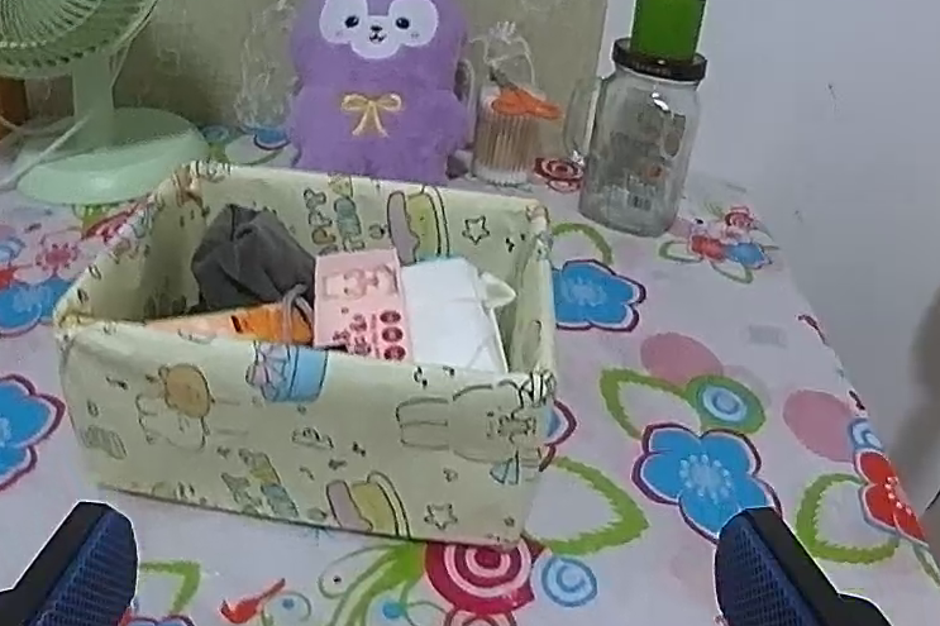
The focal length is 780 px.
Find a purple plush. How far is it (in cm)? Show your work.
Position in the image: (381, 66)
Endpoints: (290, 54), (458, 61)
Size in pixels = √((458 - 290)² + (61 - 54)²) = 168 px
True size ≈ 13.4 cm
Distance = focal length · true size / size in pixels = 780 · 13.4 / 168 = 62.2 cm
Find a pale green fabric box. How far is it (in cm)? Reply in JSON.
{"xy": [304, 434], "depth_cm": 29.0}
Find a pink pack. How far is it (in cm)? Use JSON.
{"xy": [362, 309], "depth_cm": 33.3}
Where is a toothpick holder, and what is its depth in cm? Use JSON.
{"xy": [514, 130], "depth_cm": 61.9}
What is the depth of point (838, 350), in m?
0.799
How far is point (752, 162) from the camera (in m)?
0.698
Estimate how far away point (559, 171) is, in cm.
68.2
